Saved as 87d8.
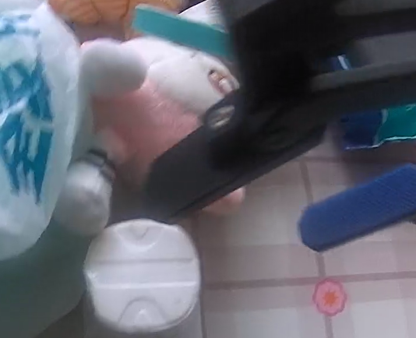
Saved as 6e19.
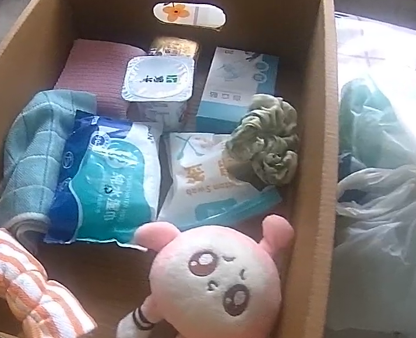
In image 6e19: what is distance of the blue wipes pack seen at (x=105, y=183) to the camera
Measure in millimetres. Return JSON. {"value_mm": 329}
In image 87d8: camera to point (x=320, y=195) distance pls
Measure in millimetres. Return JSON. {"value_mm": 267}
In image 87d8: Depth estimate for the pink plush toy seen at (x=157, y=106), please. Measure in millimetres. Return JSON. {"value_mm": 186}
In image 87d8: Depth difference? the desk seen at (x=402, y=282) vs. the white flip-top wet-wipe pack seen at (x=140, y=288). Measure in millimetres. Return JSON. {"value_mm": 80}
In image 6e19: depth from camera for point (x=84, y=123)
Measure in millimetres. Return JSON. {"value_mm": 366}
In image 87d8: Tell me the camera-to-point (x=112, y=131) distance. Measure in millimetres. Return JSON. {"value_mm": 188}
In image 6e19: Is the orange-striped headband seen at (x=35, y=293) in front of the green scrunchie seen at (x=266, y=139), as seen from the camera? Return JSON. {"value": true}
